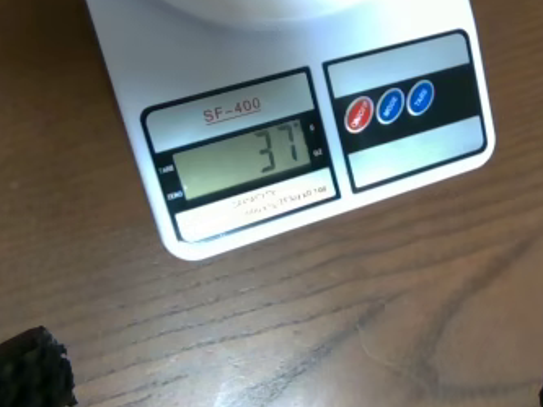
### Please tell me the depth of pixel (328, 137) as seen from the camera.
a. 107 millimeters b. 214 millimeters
b

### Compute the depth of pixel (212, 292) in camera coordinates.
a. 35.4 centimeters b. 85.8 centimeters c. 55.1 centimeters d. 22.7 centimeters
d

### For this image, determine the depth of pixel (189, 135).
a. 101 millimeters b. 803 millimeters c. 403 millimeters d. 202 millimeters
d

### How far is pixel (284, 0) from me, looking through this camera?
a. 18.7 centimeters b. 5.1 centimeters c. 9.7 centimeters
a

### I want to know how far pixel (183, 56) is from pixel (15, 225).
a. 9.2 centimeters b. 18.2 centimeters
a

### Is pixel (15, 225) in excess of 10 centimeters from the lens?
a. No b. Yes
b

